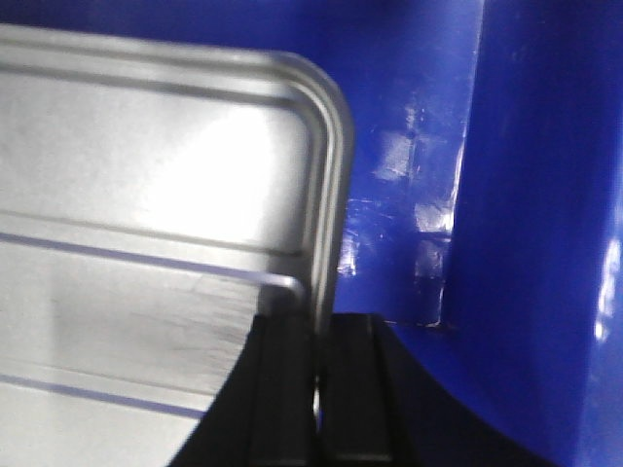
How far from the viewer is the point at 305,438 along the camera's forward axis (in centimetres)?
7.3

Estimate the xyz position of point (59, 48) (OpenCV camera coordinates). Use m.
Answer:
(-0.057, -0.039, 0.111)

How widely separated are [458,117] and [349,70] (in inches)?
2.90

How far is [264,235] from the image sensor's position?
118 millimetres

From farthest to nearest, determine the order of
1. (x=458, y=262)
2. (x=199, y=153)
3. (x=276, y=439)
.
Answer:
(x=458, y=262) > (x=199, y=153) > (x=276, y=439)

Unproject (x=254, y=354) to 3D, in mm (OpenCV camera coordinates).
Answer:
(-11, 27, 94)

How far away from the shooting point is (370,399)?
8.2 centimetres

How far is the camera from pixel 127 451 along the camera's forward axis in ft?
0.447

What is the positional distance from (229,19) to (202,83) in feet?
0.657

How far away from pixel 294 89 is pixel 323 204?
0.088ft

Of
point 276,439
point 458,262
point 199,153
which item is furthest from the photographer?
point 458,262

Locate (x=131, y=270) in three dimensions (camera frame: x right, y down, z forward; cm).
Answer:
(-4.6, 1.4, 12.5)

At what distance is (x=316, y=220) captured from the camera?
113 mm

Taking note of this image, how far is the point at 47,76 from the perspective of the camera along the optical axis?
0.383ft

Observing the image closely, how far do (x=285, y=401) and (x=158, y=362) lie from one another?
6.2 centimetres

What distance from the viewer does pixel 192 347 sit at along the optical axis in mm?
127

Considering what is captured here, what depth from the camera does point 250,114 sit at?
113mm

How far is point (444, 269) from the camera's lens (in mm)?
323

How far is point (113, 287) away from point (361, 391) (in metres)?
0.075

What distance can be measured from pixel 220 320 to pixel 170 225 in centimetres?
2.7

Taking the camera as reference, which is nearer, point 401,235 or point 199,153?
point 199,153

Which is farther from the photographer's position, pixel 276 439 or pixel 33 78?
pixel 33 78

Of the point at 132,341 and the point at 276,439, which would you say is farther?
the point at 132,341
